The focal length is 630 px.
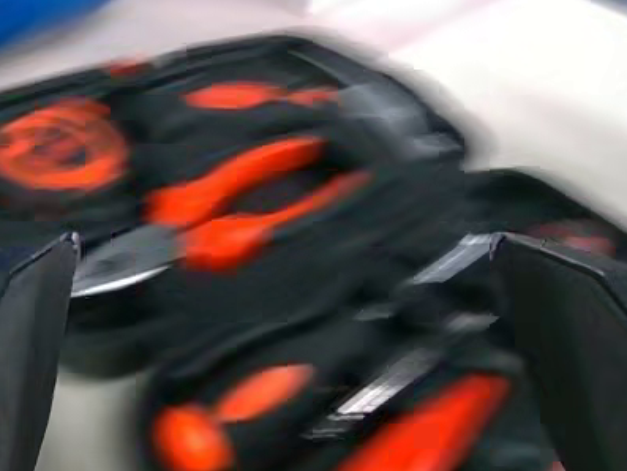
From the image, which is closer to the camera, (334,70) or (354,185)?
(354,185)

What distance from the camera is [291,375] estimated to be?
0.193 meters

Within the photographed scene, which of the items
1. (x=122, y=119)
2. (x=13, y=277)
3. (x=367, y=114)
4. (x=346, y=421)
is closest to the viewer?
(x=13, y=277)

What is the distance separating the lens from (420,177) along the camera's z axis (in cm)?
28.5

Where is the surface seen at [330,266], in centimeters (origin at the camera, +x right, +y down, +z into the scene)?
(0.6, 1.1, 22.9)

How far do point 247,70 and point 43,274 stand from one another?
9.79 inches

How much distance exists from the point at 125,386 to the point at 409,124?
0.643 ft

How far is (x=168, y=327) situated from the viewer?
0.191 m

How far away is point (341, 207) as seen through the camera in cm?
25.1

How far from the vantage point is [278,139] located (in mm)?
270

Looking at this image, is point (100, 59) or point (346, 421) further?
point (100, 59)

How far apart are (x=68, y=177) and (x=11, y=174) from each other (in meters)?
0.020

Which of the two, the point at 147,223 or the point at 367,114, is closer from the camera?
the point at 147,223

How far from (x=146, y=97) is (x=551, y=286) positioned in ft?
0.722

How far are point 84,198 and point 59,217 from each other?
0.012 metres

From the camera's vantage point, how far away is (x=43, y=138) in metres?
0.236

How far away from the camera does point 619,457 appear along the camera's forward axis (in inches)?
3.03

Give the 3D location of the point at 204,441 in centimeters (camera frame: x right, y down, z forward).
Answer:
(-3.0, 5.7, 17.0)

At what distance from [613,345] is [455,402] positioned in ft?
0.442

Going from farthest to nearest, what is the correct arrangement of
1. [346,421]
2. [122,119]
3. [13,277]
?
[122,119] > [346,421] > [13,277]

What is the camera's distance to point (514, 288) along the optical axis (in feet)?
0.341

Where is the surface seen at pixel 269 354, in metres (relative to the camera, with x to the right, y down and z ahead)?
(-0.014, 0.037, 0.196)

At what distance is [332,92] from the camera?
0.323 meters
